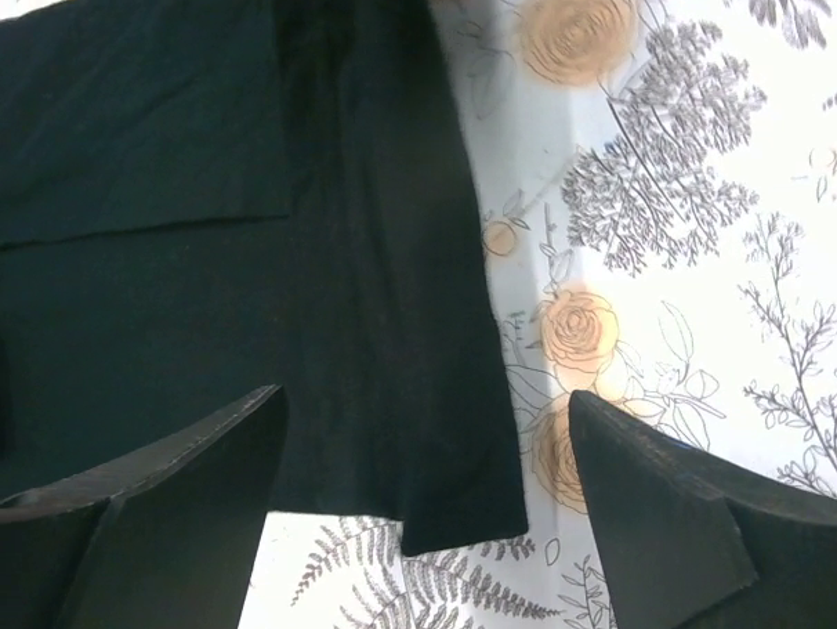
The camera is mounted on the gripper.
Say how far the tool tip is from the cloth located at (238, 198). Use millimetres.

It's 128mm.

